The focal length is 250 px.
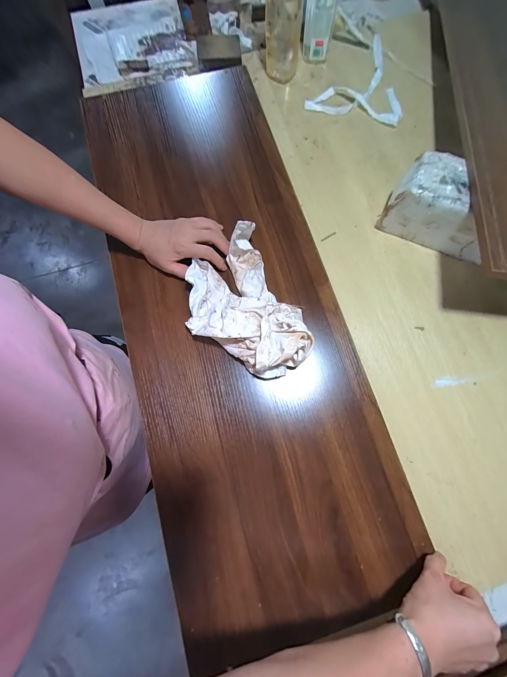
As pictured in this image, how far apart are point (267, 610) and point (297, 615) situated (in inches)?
1.57

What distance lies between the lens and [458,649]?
0.741ft

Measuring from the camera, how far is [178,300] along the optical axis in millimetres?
438

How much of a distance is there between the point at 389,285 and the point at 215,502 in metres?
0.473

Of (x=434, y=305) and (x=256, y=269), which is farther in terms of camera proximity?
(x=434, y=305)

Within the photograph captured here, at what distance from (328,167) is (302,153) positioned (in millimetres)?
74

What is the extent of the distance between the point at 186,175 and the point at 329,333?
404 millimetres

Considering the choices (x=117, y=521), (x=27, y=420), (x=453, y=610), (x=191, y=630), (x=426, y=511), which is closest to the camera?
(x=27, y=420)

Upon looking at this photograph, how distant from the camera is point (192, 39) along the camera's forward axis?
0.625 m

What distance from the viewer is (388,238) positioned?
0.505m

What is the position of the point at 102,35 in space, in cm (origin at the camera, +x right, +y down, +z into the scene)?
(-36.6, -73.3, 68.0)

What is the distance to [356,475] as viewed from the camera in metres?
0.345

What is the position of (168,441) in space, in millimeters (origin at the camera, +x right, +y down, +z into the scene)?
(-125, 156, 374)

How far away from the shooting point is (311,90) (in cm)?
60.8

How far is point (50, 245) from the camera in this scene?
5.242ft

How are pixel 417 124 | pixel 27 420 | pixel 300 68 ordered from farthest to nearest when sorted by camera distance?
pixel 300 68, pixel 417 124, pixel 27 420

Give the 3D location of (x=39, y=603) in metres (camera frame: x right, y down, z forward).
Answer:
(-0.138, 0.173, 0.161)

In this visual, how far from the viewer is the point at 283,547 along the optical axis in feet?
1.077

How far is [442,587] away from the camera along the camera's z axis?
0.867 feet

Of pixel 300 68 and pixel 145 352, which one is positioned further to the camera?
pixel 300 68

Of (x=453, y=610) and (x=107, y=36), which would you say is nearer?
(x=453, y=610)

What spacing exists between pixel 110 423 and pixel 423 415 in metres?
0.496

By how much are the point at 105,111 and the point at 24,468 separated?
2.155 feet
